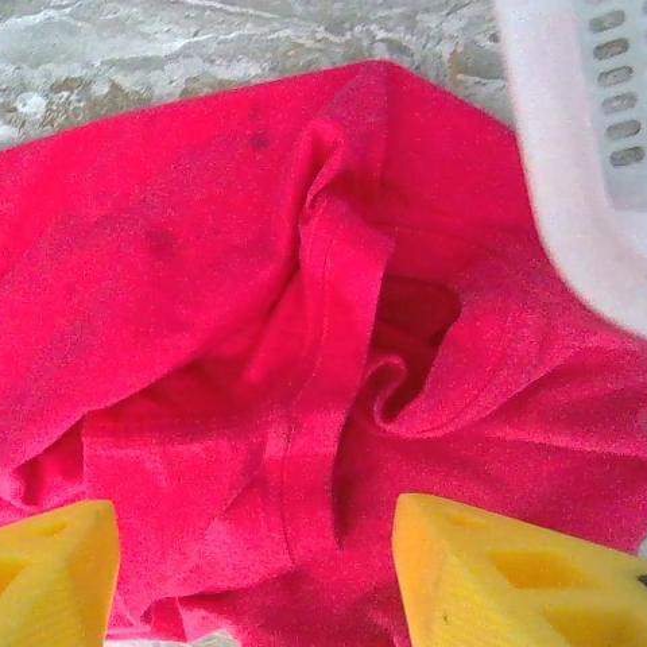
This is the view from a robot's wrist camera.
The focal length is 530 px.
Seen from the wrist camera, the white basket at pixel (585, 138) is offset from the fingertips by 0.068 m to the right.
In the tool frame, the up-or-down offset from the tool line to the white basket at pixel (585, 138) is 0.061 m up.
From the end effector fingertips to the red cloth at pixel (245, 316) it is 0.127 m.
From where the picture was taken, the white basket at pixel (585, 138) is about 0.107 m away.
